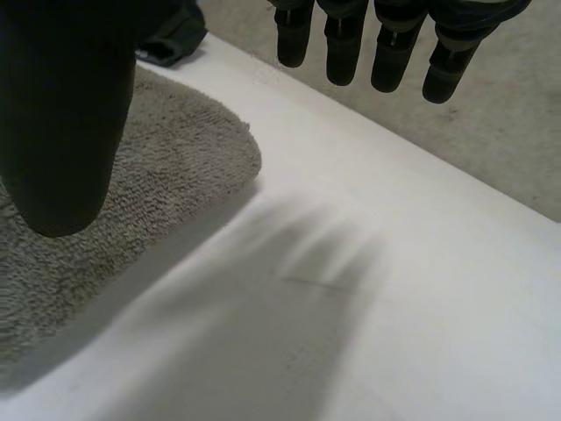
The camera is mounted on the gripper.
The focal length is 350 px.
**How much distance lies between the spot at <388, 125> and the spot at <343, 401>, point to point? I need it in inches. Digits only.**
22.9

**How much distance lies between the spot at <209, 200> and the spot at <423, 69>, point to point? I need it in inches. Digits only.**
21.1

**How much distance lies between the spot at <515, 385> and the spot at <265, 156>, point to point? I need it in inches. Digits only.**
10.1

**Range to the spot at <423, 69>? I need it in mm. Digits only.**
596

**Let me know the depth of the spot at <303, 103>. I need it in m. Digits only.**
0.572

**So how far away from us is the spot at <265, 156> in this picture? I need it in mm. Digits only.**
338

